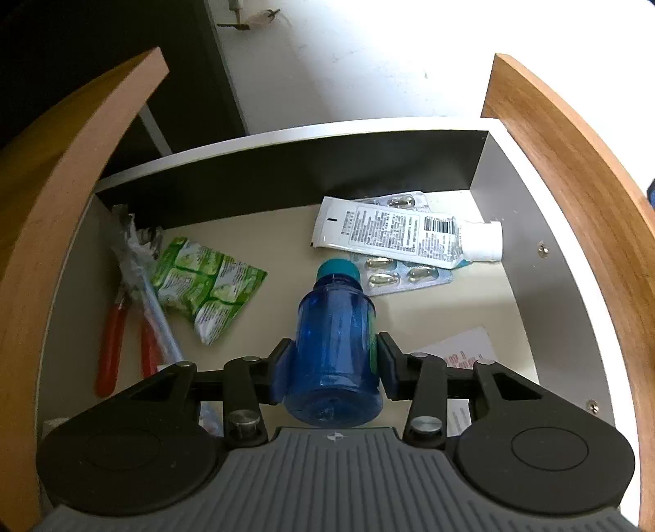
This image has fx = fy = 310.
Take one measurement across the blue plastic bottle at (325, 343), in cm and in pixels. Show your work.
Actual size ≈ 3.4 cm
Edge pixels: (297, 346), (375, 340)
Size in the image = √((375 - 297)² + (346 - 340)²) = 78 px
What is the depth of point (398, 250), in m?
0.207
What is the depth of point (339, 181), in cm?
22.6
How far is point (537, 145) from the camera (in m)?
0.155
